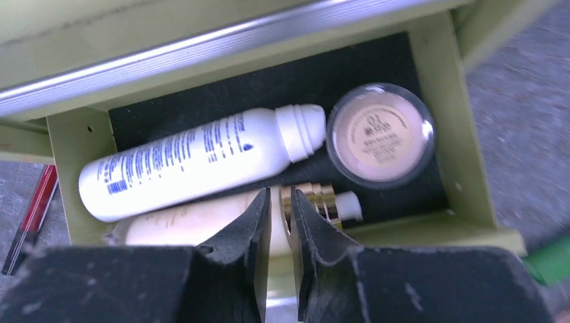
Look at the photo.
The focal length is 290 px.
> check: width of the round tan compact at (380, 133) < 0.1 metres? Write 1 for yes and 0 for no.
1
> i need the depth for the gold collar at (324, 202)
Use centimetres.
16.9 centimetres
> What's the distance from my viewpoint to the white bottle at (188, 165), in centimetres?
16.9 centimetres
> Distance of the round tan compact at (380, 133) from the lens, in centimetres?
17.2 centimetres
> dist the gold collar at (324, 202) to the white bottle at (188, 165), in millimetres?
82 millimetres
